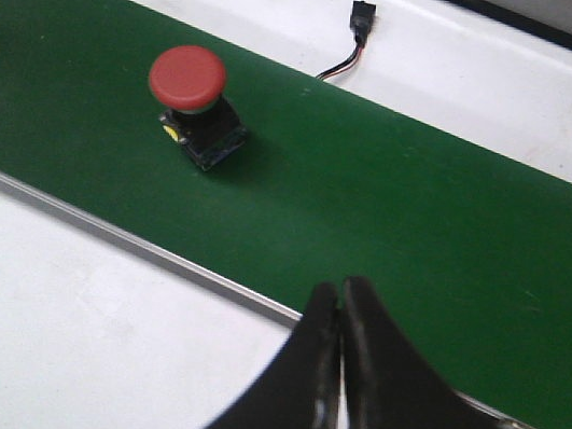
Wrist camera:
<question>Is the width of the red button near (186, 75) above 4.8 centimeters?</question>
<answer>no</answer>
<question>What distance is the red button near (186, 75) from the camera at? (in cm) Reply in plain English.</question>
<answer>About 26.2 centimeters from the camera.</answer>
